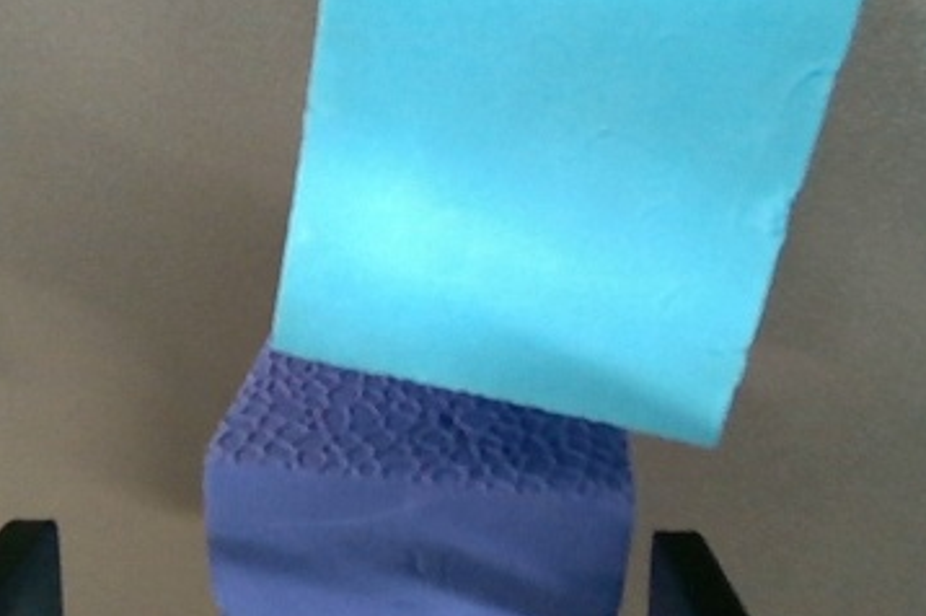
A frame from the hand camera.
(1) If the camera were pointing due south, would the purple block near 420,542 be west or east of the light blue block near 570,89?
a) west
b) east
Solution: b) east
(2) If the column index for the purple block near 420,542 were accidentally copied from the light blue block near 570,89, would it be too small or too large, with columns numbered left to right?
a) too small
b) too large
Solution: b) too large
